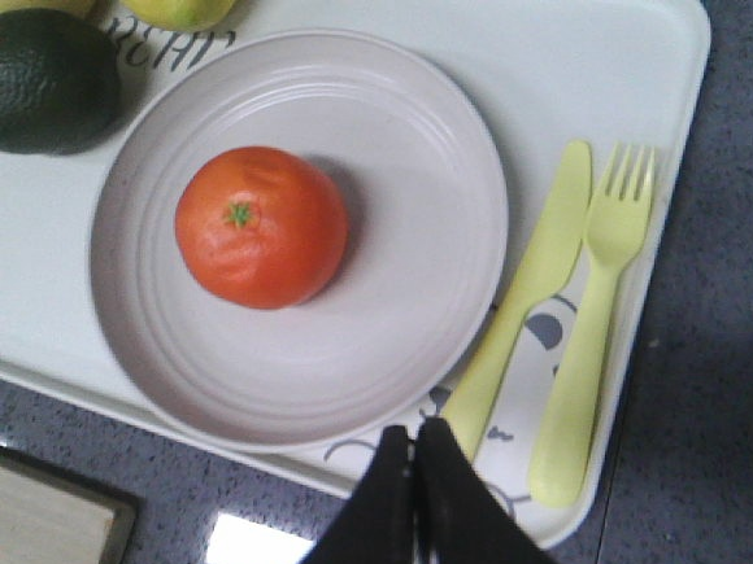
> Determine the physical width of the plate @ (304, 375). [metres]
~0.200 metres
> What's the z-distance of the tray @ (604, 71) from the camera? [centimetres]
~30.2 centimetres
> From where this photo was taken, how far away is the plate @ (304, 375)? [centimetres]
~30.0 centimetres
